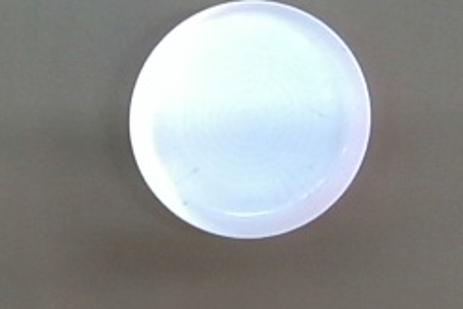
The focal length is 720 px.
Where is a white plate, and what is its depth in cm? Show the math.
Pixel: (249, 119)
Edges: (165, 204), (334, 35)
Size in the image = √((334 − 165)² + (204 − 35)²) = 239 px
Physical size ≈ 18.3 cm
Depth = focal length × physical size ÷ size in the image = 720 × 18.3 ÷ 239 = 55.1 cm
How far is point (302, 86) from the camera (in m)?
0.556
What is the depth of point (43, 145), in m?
0.570
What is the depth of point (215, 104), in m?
0.560
